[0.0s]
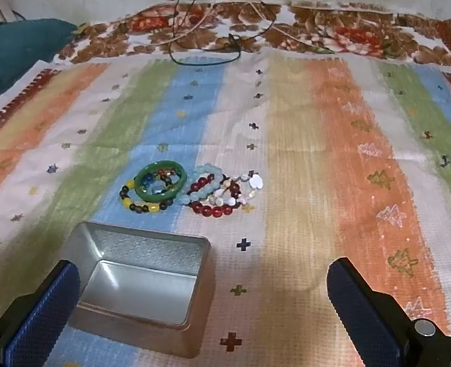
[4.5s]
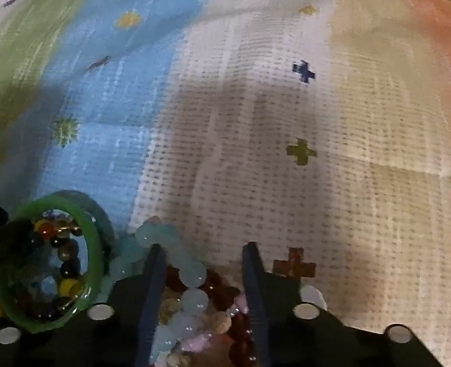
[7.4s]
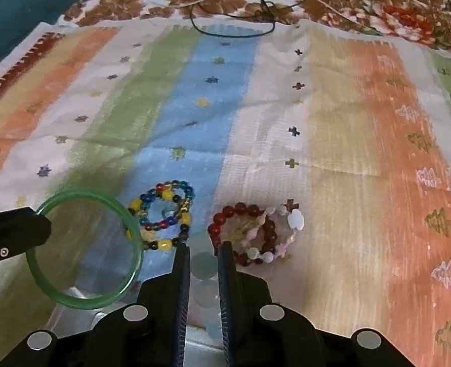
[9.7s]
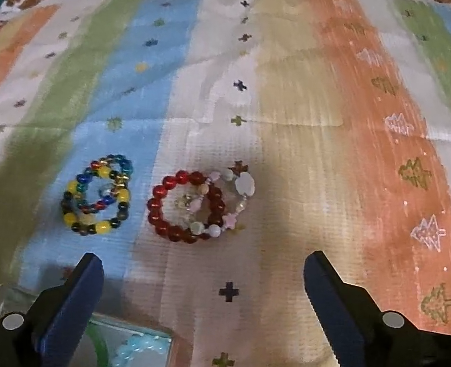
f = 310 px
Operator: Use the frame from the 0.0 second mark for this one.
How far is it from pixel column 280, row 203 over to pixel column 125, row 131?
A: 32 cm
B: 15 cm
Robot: A: 32 cm
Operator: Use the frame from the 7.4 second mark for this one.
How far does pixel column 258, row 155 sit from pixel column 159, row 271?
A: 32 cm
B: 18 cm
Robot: B: 18 cm
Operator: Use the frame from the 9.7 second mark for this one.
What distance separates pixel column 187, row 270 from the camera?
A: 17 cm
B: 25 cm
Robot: B: 25 cm
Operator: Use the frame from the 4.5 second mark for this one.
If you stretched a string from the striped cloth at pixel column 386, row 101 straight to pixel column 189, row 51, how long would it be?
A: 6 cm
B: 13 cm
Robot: B: 13 cm
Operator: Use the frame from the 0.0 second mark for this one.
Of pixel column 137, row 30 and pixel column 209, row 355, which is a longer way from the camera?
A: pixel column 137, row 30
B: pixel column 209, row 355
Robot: A: pixel column 137, row 30
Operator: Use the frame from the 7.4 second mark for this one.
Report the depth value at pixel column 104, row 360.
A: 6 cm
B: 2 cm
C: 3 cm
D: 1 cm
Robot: A: 6 cm
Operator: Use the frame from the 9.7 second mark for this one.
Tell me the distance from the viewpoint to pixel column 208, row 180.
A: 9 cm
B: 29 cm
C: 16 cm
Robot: B: 29 cm
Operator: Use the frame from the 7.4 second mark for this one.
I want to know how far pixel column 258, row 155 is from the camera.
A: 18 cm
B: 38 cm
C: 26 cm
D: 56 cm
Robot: B: 38 cm
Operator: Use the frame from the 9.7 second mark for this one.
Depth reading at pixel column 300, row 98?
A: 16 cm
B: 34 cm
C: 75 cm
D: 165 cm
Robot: B: 34 cm
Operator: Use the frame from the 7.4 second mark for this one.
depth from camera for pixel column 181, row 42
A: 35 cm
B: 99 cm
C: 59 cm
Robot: C: 59 cm
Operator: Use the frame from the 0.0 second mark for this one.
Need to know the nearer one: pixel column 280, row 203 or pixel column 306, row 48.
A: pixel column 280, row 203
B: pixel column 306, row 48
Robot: A: pixel column 280, row 203
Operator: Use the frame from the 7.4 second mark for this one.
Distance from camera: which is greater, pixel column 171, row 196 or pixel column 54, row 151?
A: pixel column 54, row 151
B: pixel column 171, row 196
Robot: A: pixel column 54, row 151
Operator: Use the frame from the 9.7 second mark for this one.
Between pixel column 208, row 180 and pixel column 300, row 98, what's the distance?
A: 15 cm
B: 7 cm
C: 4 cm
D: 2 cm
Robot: A: 15 cm
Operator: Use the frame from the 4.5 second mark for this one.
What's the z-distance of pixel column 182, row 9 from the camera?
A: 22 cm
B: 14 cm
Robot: A: 22 cm
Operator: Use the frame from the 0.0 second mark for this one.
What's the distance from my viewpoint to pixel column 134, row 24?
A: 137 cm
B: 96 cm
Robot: B: 96 cm
